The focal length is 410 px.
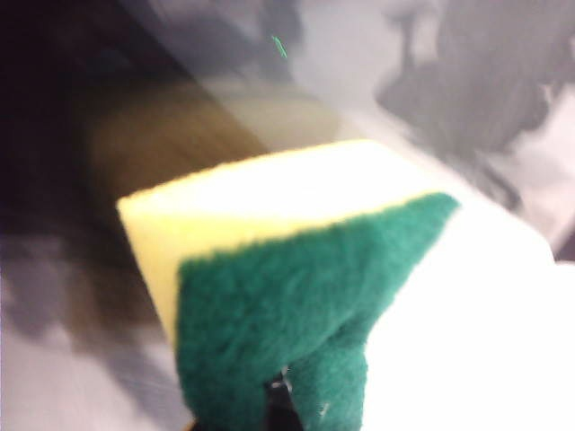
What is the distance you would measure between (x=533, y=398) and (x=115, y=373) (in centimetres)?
47.2

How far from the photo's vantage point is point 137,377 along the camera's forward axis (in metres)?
0.464

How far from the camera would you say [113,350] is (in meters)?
0.486

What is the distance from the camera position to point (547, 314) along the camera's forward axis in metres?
0.528

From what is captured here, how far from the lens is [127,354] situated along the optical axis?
48.3 centimetres

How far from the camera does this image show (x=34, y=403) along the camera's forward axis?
44.5cm

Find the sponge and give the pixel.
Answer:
(296, 270)

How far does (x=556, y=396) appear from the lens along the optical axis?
45.9 centimetres

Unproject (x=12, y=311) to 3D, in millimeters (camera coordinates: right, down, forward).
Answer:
(-360, 121, 520)

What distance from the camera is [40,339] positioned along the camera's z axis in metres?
0.495

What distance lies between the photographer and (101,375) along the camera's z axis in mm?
465

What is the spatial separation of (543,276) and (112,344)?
57.1 centimetres

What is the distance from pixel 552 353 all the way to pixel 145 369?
1.581 feet

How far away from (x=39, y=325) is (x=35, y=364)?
0.052 metres

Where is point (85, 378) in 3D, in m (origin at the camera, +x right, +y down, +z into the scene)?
(-0.237, 0.184, 0.464)
